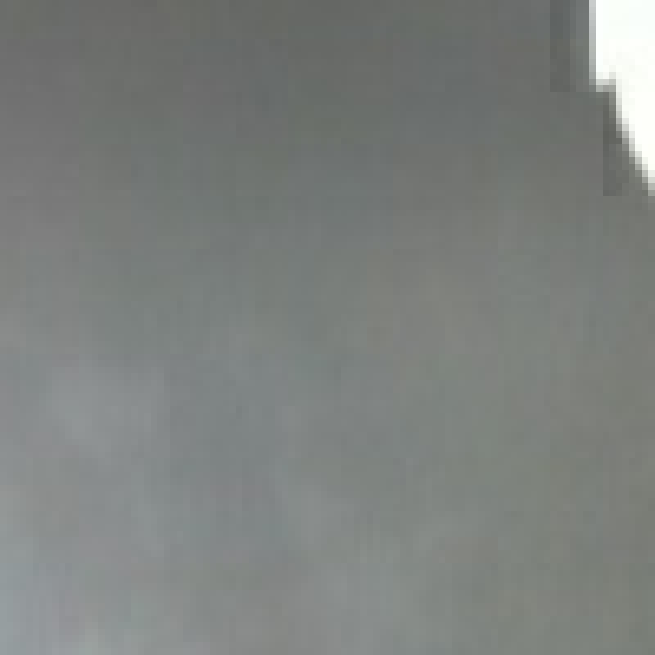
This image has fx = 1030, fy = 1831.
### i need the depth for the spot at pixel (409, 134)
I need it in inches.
about 6.0 inches

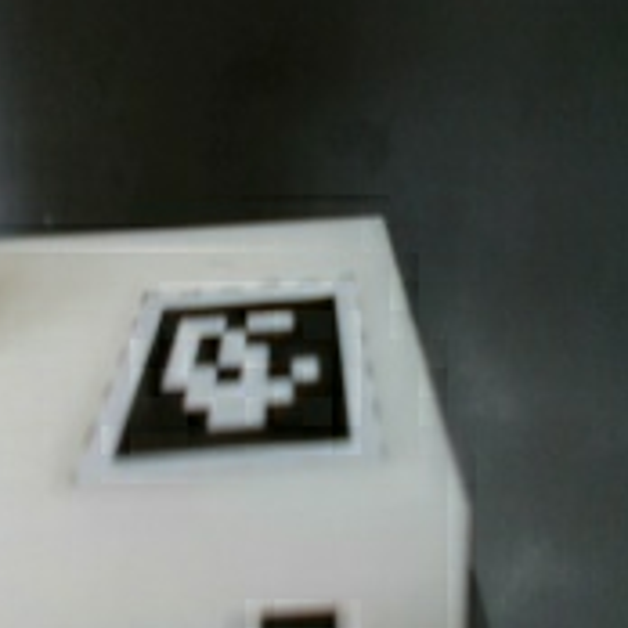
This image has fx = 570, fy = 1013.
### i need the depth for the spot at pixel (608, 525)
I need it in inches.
about 5.8 inches

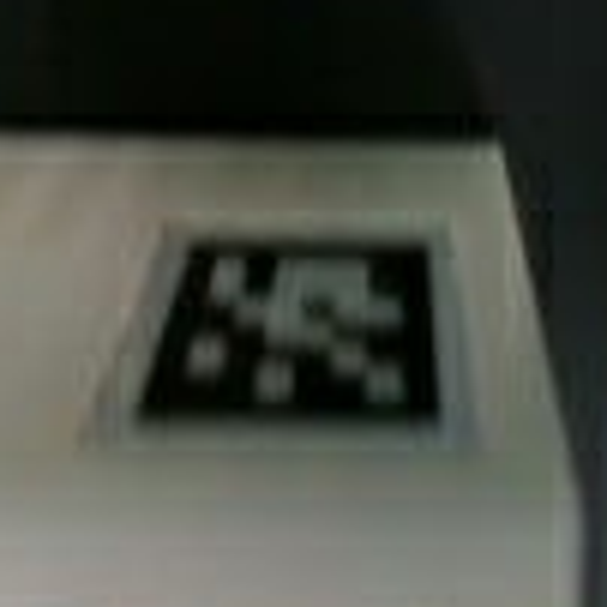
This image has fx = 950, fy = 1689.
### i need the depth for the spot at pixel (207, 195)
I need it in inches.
about 3.5 inches

